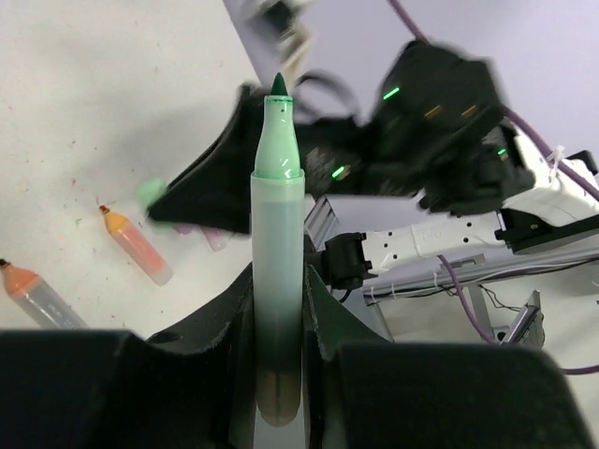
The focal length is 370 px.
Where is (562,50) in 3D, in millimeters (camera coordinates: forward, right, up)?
(635, 464, 309)

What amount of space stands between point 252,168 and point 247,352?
0.18 m

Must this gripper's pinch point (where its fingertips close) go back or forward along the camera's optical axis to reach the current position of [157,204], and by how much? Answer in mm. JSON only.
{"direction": "forward", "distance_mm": 115}

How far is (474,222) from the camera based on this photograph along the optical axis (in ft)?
1.64

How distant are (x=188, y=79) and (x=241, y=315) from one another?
1.755 ft

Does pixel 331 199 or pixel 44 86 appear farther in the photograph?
pixel 331 199

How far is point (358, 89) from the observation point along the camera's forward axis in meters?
0.77

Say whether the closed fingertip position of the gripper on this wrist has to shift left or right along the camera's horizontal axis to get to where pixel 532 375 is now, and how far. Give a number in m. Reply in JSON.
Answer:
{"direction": "right", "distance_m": 0.027}

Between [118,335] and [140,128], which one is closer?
[118,335]

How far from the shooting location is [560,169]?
0.35 metres

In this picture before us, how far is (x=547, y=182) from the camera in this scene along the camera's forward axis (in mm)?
317

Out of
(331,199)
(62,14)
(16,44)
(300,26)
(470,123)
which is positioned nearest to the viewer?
(470,123)

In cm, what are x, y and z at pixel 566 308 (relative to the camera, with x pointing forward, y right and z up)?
(94.5, 70.0, -21.2)

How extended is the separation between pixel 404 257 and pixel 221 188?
0.36 m

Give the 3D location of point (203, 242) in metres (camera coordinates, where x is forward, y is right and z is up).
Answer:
(0.480, -0.124, -0.021)

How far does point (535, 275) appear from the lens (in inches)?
33.45

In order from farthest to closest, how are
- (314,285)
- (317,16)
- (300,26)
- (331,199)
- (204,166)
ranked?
1. (331,199)
2. (317,16)
3. (204,166)
4. (300,26)
5. (314,285)

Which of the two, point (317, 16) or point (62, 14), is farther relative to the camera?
point (317, 16)

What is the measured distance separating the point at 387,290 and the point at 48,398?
95.6 cm

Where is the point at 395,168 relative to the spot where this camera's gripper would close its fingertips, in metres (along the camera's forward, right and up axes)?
(0.114, 0.076, 0.059)

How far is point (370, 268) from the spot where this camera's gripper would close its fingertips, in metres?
0.43

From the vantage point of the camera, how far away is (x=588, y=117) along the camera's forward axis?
666mm

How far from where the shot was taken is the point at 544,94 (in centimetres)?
67.1

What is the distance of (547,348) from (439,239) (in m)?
0.77

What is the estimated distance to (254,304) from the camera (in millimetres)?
106

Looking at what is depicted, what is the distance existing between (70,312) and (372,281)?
2.557ft

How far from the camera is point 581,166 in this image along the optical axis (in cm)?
40.4
